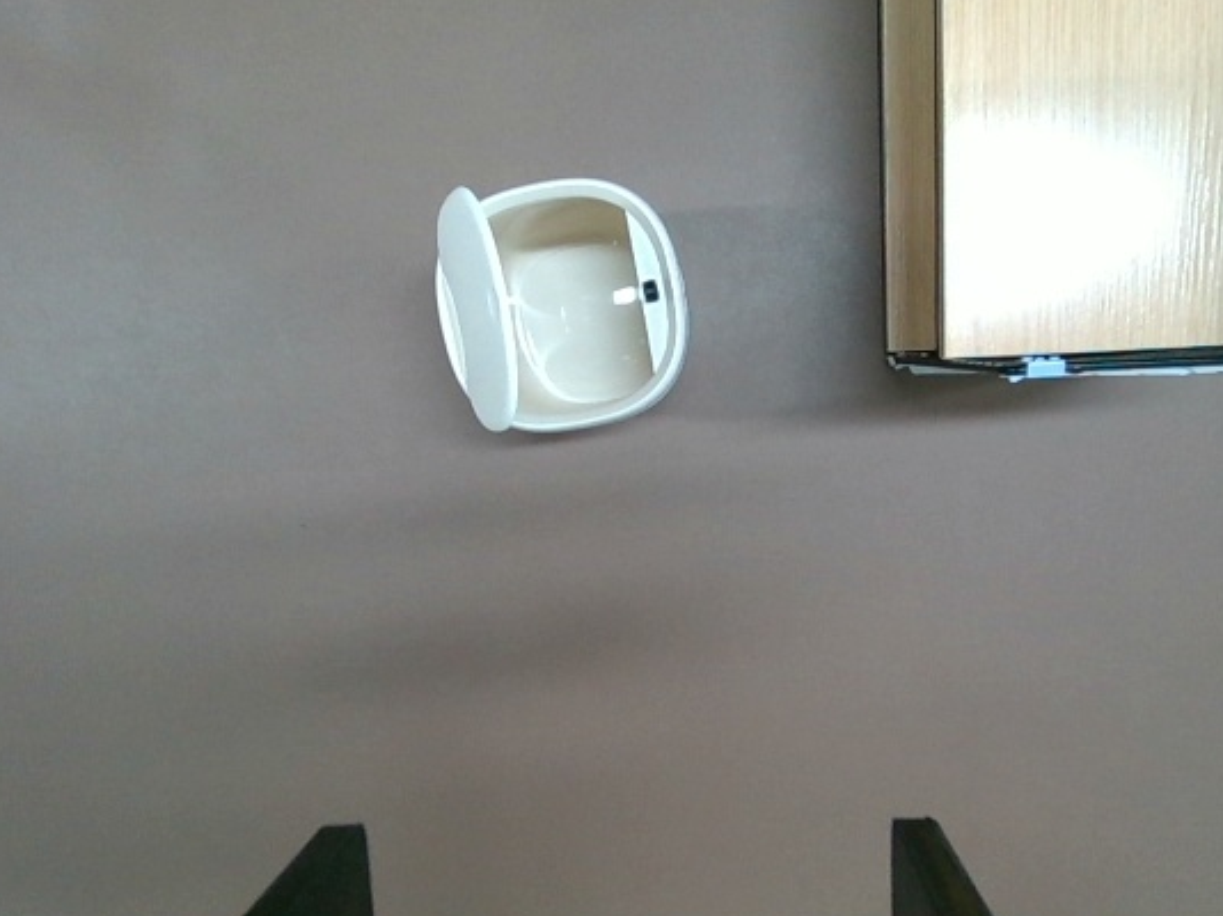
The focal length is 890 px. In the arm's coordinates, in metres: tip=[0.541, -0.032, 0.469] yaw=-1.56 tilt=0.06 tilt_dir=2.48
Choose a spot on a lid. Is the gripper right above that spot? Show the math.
Lid: at (479, 353)
Where the gripper would land: (710, 465)
Gap right in the image ~ -0.113 m
Gap up in the image ~ 0.081 m
Image right, in the arm's axes = (cos(yaw), sin(yaw)) = (cos(-1.56), sin(-1.56)) = (0.011, -1.000)
Image up, in the arm's axes = (-sin(yaw), cos(yaw)) = (1.000, 0.011)
Move = gap right * image right + gap up * image up = -0.113 * (0.011, -1.000) + 0.081 * (1.000, 0.011) = (0.080, 0.114) m
Goal = tip + move = (0.541, -0.032) + (0.080, 0.114) = (0.621, 0.082) m
Length of the move = sqrt(0.080**2 + 0.114**2) = 0.139 m
Lined up (within 0.02 m)? 0.139 >= 0.02, so no
